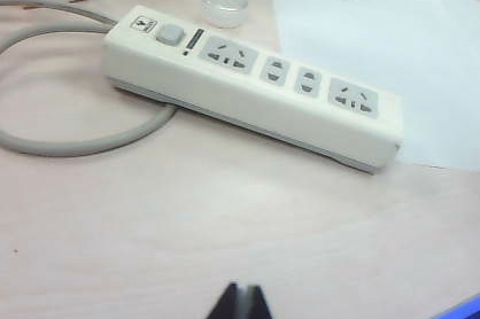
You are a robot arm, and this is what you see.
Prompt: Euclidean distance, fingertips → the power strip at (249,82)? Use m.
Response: 0.233 metres.

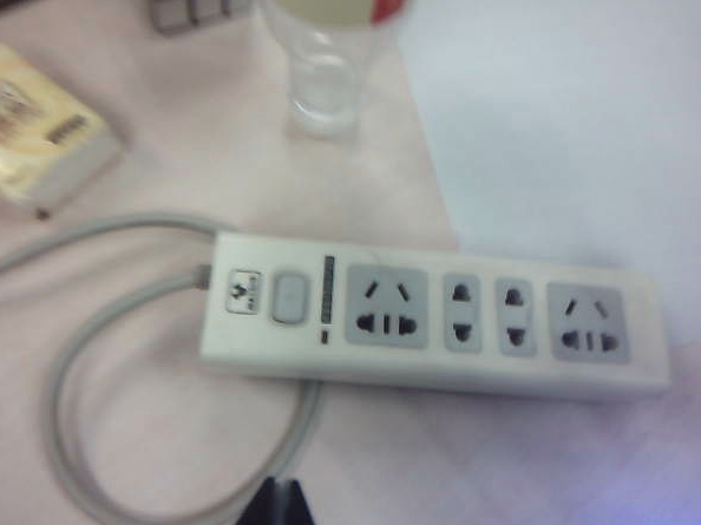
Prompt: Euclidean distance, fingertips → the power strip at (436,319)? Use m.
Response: 0.138 metres.

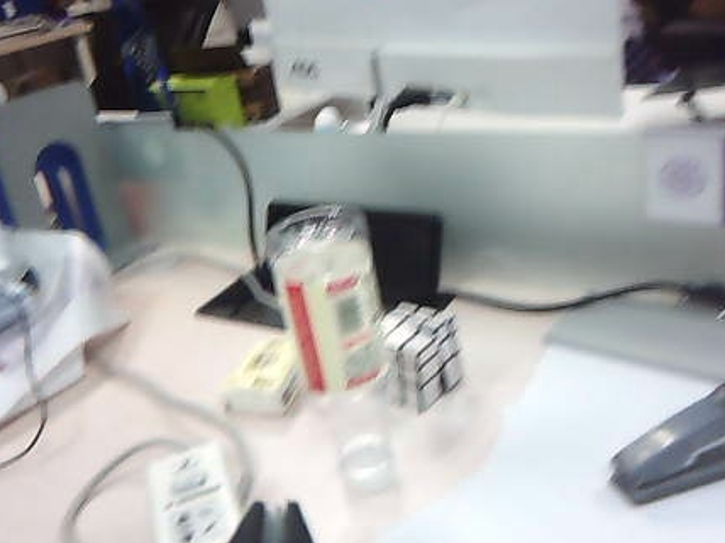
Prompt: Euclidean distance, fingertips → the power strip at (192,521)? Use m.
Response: 0.433 metres.

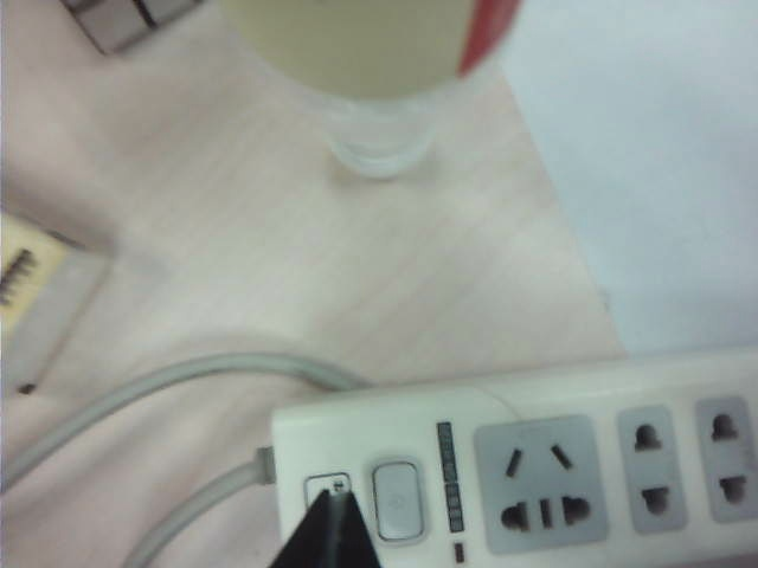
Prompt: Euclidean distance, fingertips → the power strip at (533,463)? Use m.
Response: 0.076 metres.

